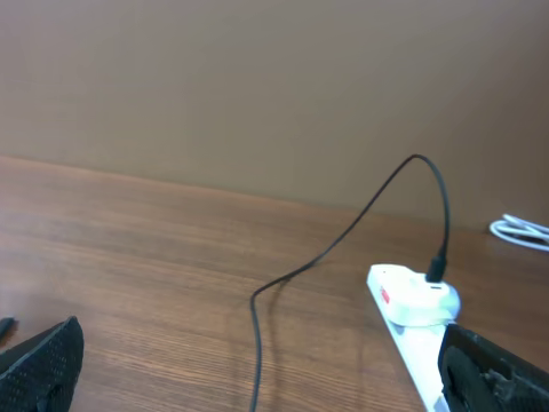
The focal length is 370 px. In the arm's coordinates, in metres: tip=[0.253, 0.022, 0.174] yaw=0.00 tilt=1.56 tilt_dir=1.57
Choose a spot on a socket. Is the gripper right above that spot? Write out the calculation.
Socket: pixel (414, 345)
Spot straight below the gripper: below the picture
Error right in the picture ≈ 0.150 m
Error up in the picture ≈ 0.169 m
Picture right, in the arm's axes = (cos(yaw), sin(yaw)) = (cos(0.00), sin(0.00)) = (1.000, 0.000)
Picture up, in the arm's axes = (-sin(yaw), cos(yaw)) = (0.000, 1.000)
Move = error right × picture right + error up × picture up = 0.150 × (1.000, 0.000) + 0.169 × (0.000, 1.000) = (0.150, 0.169) m
Target = tip + move = (0.253, 0.022) + (0.150, 0.169) = (0.403, 0.191) m
Distance to move = √(0.150² + 0.169²) = 0.226 m
Lined up (within 0.02 m)? 0.226 ≥ 0.02, so no
